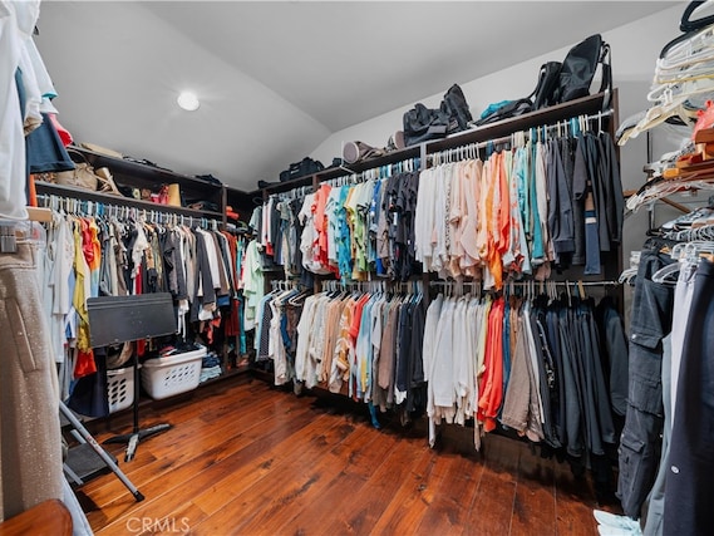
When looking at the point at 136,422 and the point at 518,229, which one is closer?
the point at 518,229

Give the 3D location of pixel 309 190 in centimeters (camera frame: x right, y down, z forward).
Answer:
(-44, -74, 265)

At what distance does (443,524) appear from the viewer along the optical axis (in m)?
1.24

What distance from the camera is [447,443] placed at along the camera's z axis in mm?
1828

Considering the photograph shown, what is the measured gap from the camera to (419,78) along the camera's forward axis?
7.11ft

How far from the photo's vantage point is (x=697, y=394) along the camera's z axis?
0.60 meters

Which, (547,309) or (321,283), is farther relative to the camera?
(321,283)

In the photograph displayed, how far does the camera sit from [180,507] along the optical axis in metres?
1.42

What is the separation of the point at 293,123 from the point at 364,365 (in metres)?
2.39

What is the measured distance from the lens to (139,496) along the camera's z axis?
58.1 inches

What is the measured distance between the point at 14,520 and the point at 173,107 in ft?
8.68

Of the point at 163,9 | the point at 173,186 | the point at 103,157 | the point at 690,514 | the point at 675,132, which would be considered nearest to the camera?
the point at 690,514

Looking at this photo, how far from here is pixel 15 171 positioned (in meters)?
0.69

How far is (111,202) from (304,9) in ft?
7.02

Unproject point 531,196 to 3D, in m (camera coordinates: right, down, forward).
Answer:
(0.93, -0.38, 1.41)

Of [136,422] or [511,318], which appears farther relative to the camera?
[136,422]

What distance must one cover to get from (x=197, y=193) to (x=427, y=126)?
256 centimetres

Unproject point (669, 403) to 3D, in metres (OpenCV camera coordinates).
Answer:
(0.90, 0.39, 0.74)

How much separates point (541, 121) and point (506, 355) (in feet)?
4.59

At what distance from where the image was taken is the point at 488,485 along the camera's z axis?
1454mm

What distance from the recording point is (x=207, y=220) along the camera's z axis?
298 cm

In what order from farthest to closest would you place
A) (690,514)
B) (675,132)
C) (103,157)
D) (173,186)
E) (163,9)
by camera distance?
1. (173,186)
2. (103,157)
3. (163,9)
4. (675,132)
5. (690,514)

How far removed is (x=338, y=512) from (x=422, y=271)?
1.39 meters
